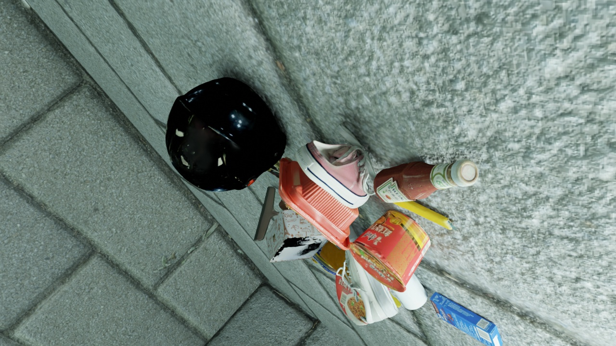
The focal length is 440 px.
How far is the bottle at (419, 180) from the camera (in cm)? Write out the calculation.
Edge pixels: (374, 190), (478, 169)
Actual size ~ 15.5 cm
Apparent size = sqrt((478 - 374)**2 + (190 - 169)**2) = 106 px
Distance = focal length * actual size / apparent size = 440 * 15.5 / 106 = 64.3 cm
